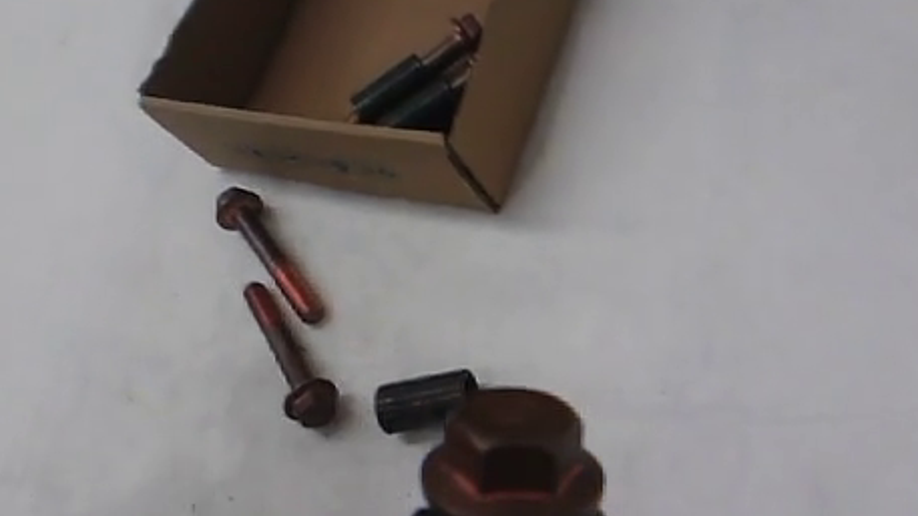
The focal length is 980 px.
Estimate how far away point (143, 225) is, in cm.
44.7
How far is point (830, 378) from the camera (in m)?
0.31
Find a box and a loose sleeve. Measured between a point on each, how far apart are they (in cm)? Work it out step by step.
Box: at (324, 157), depth ~ 38.2 cm
Loose sleeve: at (424, 400), depth ~ 34.2 cm
Offset in the image plane ~ 9.9 cm
Depth offset = 38.2 - 34.2 = 4.0 cm
Total distance = sqrt(offset in the image plane**2 + depth offset**2) = sqrt(9.9**2 + 4.0**2) = 10.7 cm
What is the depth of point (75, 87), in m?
0.50
